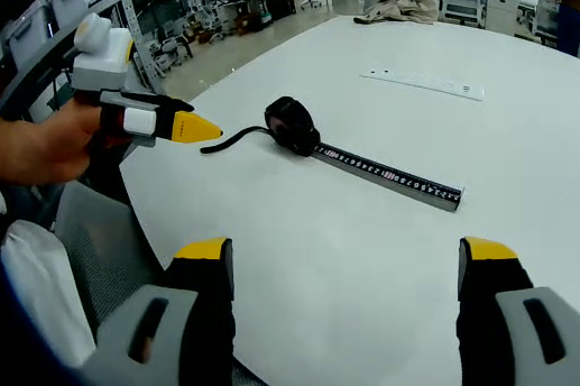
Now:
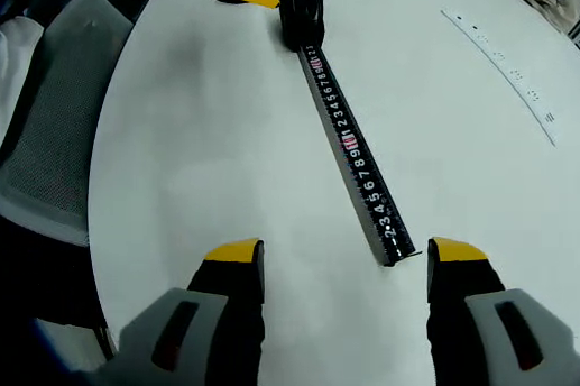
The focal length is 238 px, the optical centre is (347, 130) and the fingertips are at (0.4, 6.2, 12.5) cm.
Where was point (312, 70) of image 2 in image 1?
[333, 158]
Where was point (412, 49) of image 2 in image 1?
[368, 112]
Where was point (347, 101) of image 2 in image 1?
[369, 159]
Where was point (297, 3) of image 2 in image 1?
[287, 123]
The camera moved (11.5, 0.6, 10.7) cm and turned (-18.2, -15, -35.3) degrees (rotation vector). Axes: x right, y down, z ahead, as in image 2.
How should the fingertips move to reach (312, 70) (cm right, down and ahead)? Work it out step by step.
In image 1: (333, 158)
Lens distortion: small
Corrected for the turn = (333, 158) rotated by (18.2, 15, 35.3) degrees = (402, 91)
Shift in x = 402 - 312 = 90 px
Pixels from centre = 402 - 347 = 55 px
Depth = (focal length * move right - pixels from centre * move ahead) / shift = (238 * 11.5 - 55 * 10.7) / 90 = (2737 - 588.5) / 90 = 2148.5 / 90 = 23.9 cm
Right of the camera ~ -3.6 cm
Down from the camera ~ -6.3 cm
From the fingertips = (right, down, depth) - fingertips = (-3.6, -6.3, 23.9) - (0.4, 6.2, 12.5) = (-4.0, -12.5, 11.4) cm
If I closed now, would that point be between the fingertips? no
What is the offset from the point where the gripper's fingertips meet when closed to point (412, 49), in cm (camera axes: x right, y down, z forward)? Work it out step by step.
In image 1: (368, 112)
Lens distortion: too large to triangulate
Depth by eye ~ 29.1 cm
Right of the camera ~ 8.5 cm
Down from the camera ~ -10.6 cm
From the fingertips = (right, down, depth) - fingertips = (8.5, -10.6, 29.1) - (0.4, 6.2, 12.5) = (8.1, -16.8, 16.6) cm
If I closed now, would that point be between the fingertips? no
